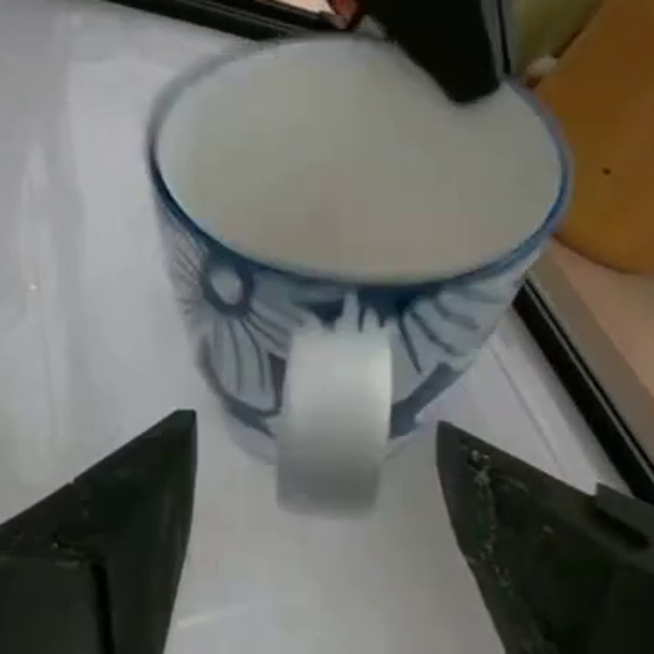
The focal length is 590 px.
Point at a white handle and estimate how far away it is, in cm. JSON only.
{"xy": [340, 384], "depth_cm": 10.2}
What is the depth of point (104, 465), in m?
0.081
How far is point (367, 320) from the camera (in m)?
0.105
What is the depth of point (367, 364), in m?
0.103
